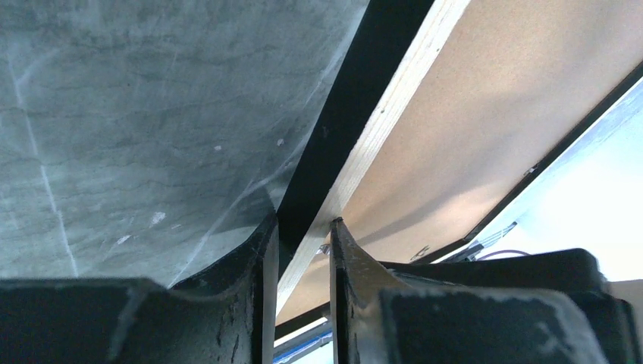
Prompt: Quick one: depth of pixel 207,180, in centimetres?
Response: 11.1 cm

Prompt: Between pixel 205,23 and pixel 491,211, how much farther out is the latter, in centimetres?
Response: 32.3 cm

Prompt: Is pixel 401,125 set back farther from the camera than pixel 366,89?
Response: yes

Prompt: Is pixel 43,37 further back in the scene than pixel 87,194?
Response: no

